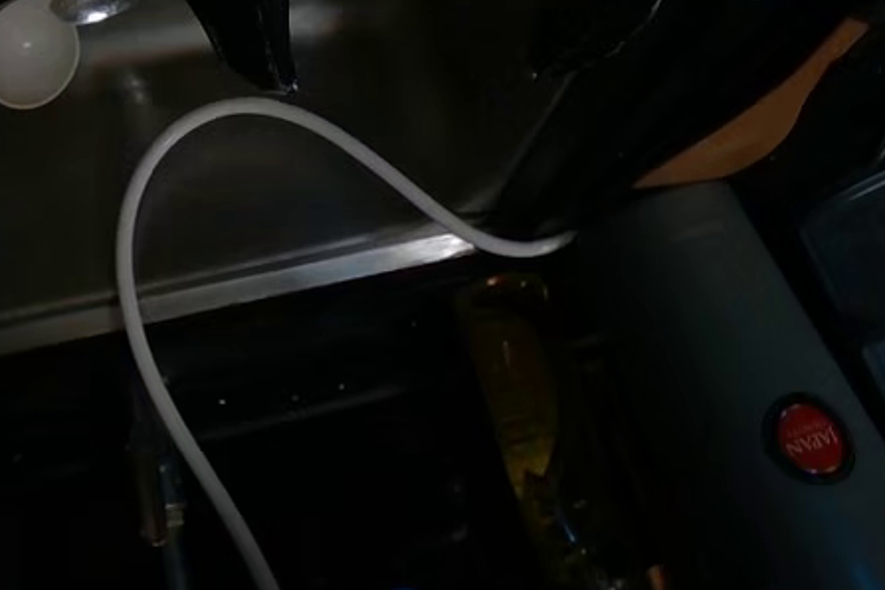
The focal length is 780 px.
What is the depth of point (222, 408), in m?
0.592
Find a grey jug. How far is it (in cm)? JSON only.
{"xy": [769, 428], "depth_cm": 42.6}
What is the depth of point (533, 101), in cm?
43.8
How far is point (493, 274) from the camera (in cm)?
58.3
